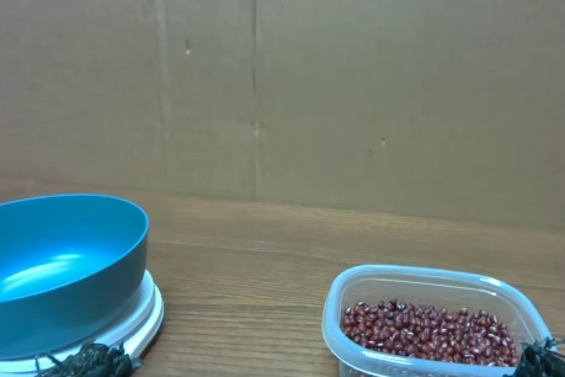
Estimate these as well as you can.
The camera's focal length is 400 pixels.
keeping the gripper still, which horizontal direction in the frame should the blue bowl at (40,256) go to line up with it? Right
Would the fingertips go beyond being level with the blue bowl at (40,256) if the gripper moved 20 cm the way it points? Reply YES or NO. NO
